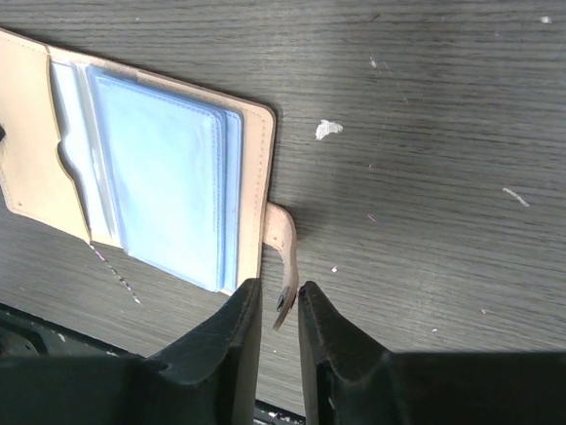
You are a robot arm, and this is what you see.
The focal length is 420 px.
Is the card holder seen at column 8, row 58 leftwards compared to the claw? Yes
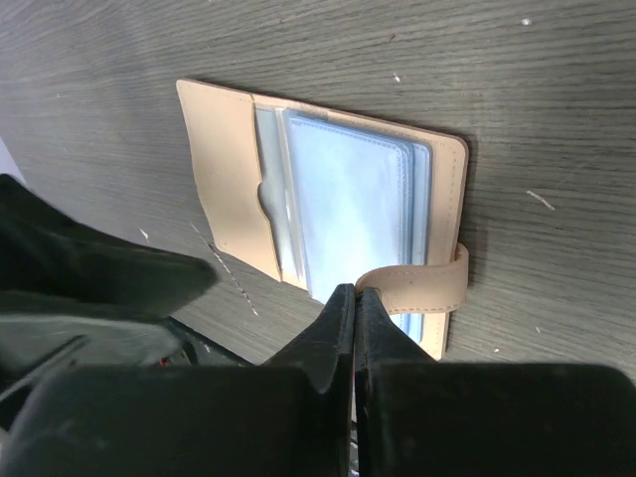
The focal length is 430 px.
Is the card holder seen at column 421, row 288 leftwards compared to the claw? No
